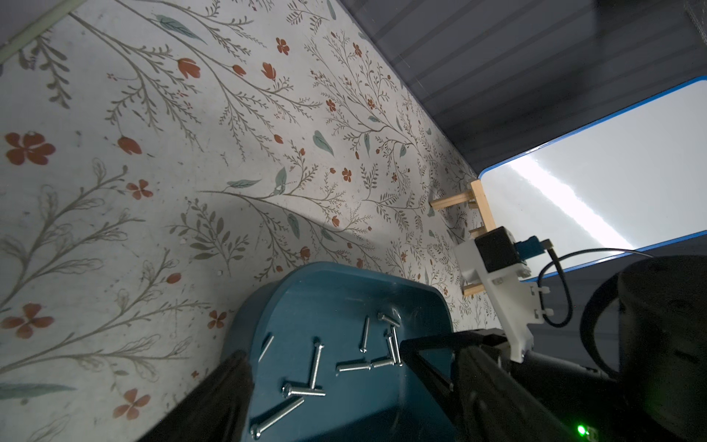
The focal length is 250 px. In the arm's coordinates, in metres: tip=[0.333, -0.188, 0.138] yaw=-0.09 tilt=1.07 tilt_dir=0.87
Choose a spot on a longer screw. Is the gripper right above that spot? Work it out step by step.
Longer screw: pixel (317, 344)
Spot straight below the gripper: (232, 340)
Gap right in the image ≈ 0.073 m
Gap up in the image ≈ -0.007 m
Image right, in the arm's axes = (cos(yaw), sin(yaw)) = (cos(-0.09), sin(-0.09)) = (0.996, -0.090)
Image up, in the arm's axes = (-sin(yaw), cos(yaw)) = (0.090, 0.996)
Move = gap right × image right + gap up × image up = 0.073 × (0.996, -0.090) + (-0.007) × (0.090, 0.996) = (0.072, -0.014) m
New position = tip + move = (0.333, -0.188) + (0.072, -0.014) = (0.405, -0.202) m
Length of the move = √(0.072² + (-0.014)²) = 0.073 m
Lined up (within 0.02 m)? 0.073 ≥ 0.02, so no
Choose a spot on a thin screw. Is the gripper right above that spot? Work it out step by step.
Thin screw: pixel (364, 341)
Spot straight below the gripper: (232, 340)
Gap right in the image ≈ 0.136 m
Gap up in the image ≈ -0.010 m
Image right, in the arm's axes = (cos(yaw), sin(yaw)) = (cos(-0.09), sin(-0.09)) = (0.996, -0.090)
Image up, in the arm's axes = (-sin(yaw), cos(yaw)) = (0.090, 0.996)
Move = gap right × image right + gap up × image up = 0.136 × (0.996, -0.090) + (-0.010) × (0.090, 0.996) = (0.135, -0.022) m
New position = tip + move = (0.333, -0.188) + (0.135, -0.022) = (0.468, -0.210) m
Length of the move = √(0.135² + (-0.022)²) = 0.137 m
Lined up (within 0.02 m)? 0.137 ≥ 0.02, so no
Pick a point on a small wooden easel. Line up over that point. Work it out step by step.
Small wooden easel: pixel (475, 197)
Spot straight below the gripper: (232, 340)
Gap right in the image ≈ 0.322 m
Gap up in the image ≈ 0.180 m
Image right, in the arm's axes = (cos(yaw), sin(yaw)) = (cos(-0.09), sin(-0.09)) = (0.996, -0.090)
Image up, in the arm's axes = (-sin(yaw), cos(yaw)) = (0.090, 0.996)
Move = gap right × image right + gap up × image up = 0.322 × (0.996, -0.090) + 0.180 × (0.090, 0.996) = (0.337, 0.150) m
New position = tip + move = (0.333, -0.188) + (0.337, 0.150) = (0.670, -0.038) m
Length of the move = √(0.337² + 0.150²) = 0.369 m
Lined up before the move (within 0.02 m)? 0.369 ≥ 0.02, so no
